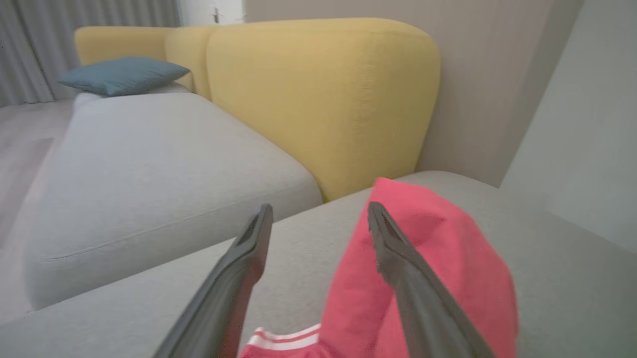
<question>What is the Euclidean distance between the spot at pixel (159, 61) and the spot at pixel (94, 50) (centimeters)?</question>
<answer>Somewhere around 111.7 centimeters.</answer>
<question>Any idea how far the spot at pixel (535, 296) is from the spot at pixel (222, 44) (centimeters)?</question>
<answer>Straight line: 126.6 centimeters.</answer>
<question>Relative to the camera, is the spot at pixel (587, 237) nearer than the spot at pixel (319, 249)?</question>
<answer>Nope</answer>
<question>Is the spot at pixel (159, 61) more remote from the camera than the spot at pixel (501, 46)?</question>
<answer>Yep</answer>
<question>Which one is closer up, the spot at pixel (222, 44) or the spot at pixel (94, 50)?</question>
<answer>The spot at pixel (222, 44) is the nearer one.</answer>
<question>What is the distance between the camera and the spot at pixel (535, 296) (centimeters)?</question>
<answer>Looks like 28.0 centimeters.</answer>
